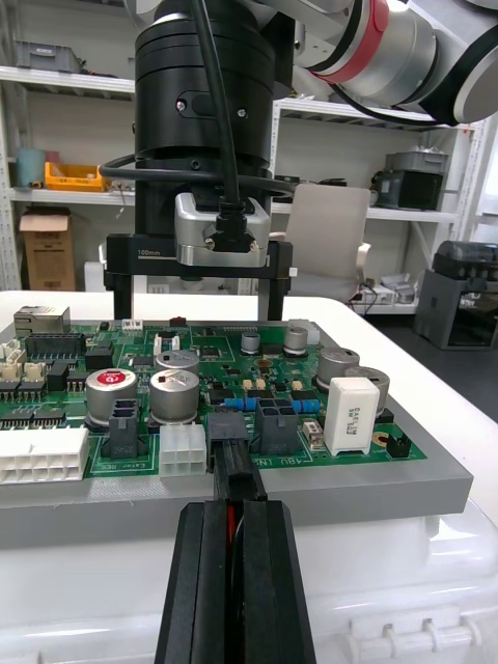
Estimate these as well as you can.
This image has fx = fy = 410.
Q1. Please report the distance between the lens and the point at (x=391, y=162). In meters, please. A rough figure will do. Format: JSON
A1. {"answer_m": 2.88}

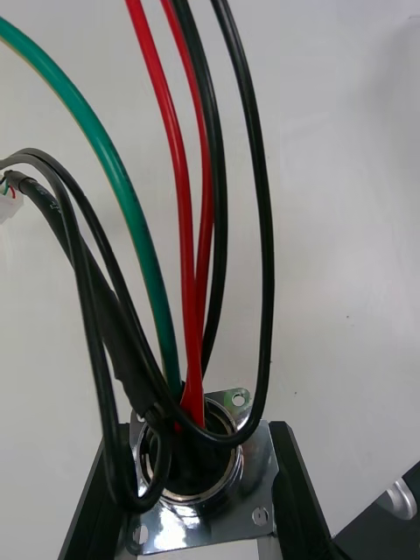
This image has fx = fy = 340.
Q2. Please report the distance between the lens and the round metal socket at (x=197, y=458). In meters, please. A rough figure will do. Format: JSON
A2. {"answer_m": 0.09}

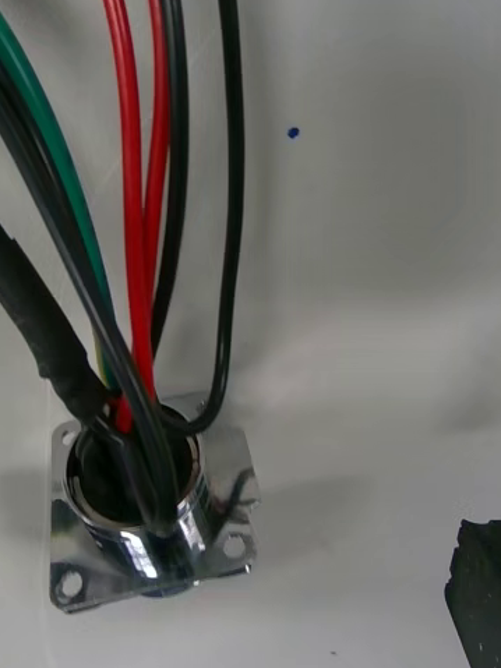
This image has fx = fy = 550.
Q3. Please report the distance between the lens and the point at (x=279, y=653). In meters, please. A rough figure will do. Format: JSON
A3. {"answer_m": 0.16}

